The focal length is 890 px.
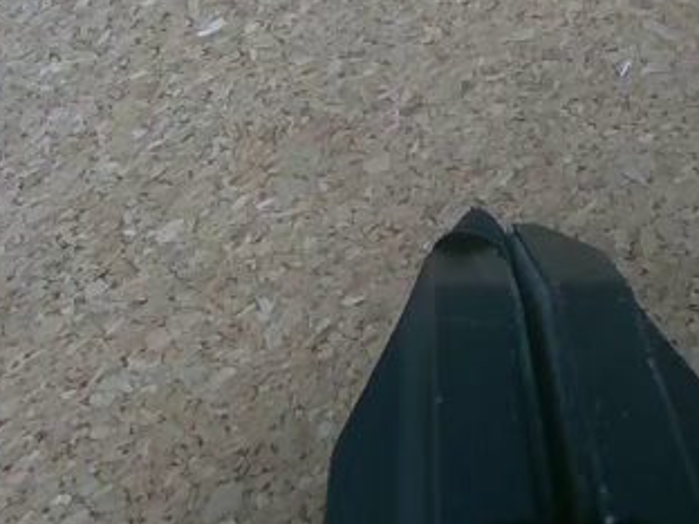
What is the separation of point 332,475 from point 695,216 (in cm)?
5.8

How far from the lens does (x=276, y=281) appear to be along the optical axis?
0.110 m

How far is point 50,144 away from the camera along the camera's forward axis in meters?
0.126

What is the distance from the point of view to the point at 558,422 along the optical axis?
67 millimetres

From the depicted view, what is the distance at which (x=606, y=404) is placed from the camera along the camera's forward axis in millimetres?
67

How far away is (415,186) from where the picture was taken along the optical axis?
0.114 meters

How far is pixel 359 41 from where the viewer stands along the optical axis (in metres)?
0.128

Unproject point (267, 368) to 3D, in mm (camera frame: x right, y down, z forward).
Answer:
(-9, 12, 104)

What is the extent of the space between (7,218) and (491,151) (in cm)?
6.4

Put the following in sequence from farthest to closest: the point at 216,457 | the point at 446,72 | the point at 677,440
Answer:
the point at 446,72
the point at 216,457
the point at 677,440

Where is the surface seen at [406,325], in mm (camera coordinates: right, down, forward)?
(6, 6, 84)

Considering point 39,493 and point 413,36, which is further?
point 413,36

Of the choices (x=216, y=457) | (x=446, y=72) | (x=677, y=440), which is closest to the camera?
(x=677, y=440)

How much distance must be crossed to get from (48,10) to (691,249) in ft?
0.338

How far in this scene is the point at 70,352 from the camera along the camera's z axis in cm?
10.9

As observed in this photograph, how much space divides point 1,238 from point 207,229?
0.027 meters

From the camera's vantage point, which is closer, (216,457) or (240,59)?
(216,457)

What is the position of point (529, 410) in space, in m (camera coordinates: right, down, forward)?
(0.014, 0.011, 0.068)

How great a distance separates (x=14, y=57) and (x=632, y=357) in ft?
0.344

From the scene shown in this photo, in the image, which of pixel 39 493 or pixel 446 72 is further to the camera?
pixel 446 72

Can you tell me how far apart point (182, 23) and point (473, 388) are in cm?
8.7

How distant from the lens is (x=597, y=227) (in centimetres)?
10.7

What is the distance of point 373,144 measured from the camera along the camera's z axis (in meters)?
0.118
